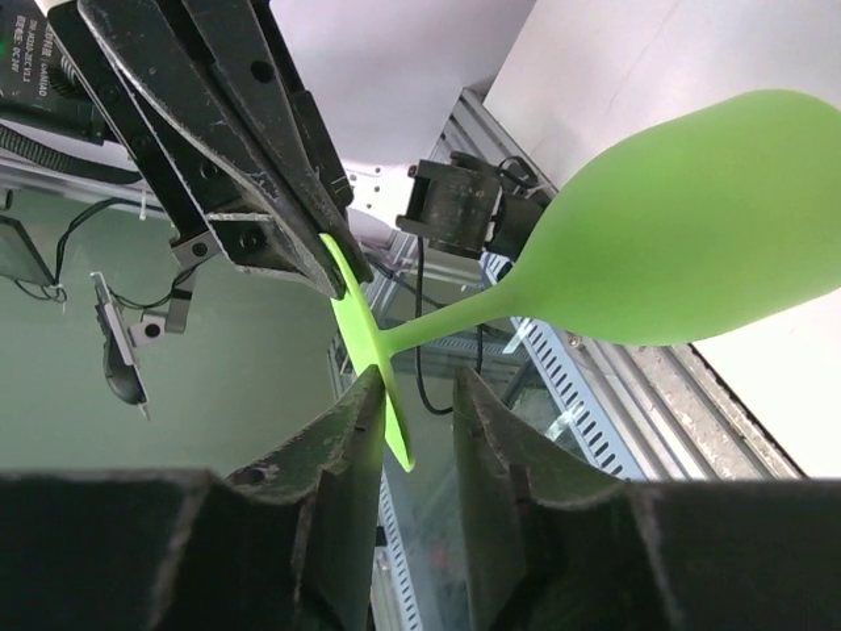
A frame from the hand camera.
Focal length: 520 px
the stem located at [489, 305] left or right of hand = right
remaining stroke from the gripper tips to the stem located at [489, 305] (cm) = 2.4
